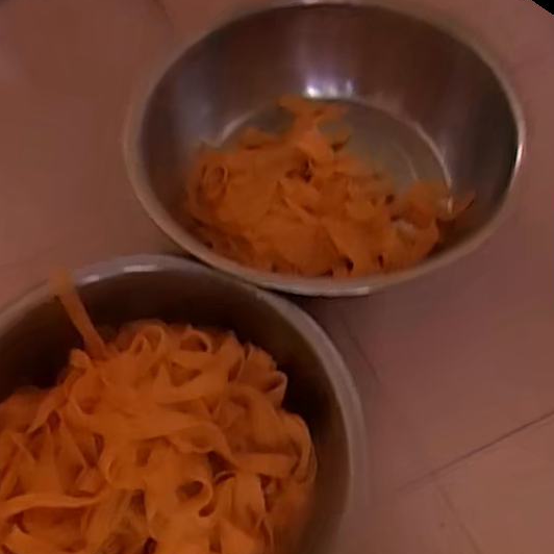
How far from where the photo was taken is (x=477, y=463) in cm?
89.9

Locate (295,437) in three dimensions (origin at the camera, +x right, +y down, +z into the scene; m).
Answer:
(0.024, 0.213, 0.867)

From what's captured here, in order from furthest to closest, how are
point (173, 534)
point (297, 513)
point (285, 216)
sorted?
point (285, 216)
point (297, 513)
point (173, 534)

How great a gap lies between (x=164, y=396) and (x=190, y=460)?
87mm

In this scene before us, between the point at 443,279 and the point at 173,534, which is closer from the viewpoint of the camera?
the point at 173,534

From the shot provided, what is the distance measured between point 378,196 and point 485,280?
0.991 feet

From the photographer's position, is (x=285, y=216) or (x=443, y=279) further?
(x=285, y=216)

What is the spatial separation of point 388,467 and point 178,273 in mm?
386

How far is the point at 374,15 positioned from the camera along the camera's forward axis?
1149mm

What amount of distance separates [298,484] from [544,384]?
0.354 meters

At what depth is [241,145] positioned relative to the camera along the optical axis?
1231 millimetres

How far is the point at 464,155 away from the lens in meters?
1.085

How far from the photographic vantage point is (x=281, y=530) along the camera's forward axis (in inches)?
32.00

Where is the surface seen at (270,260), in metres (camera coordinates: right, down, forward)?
(-0.010, -0.024, 0.949)

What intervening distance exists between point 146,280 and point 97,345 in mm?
119

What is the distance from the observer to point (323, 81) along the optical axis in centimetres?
120.9

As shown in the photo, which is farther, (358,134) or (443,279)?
(358,134)

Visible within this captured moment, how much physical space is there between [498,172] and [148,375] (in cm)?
64.5

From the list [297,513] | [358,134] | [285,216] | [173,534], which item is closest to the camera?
[173,534]

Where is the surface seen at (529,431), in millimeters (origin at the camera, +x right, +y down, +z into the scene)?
(353, 216, 924)

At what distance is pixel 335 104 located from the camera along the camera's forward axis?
123.4cm

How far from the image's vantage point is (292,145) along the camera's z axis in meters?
1.147

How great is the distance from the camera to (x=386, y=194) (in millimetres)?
1106
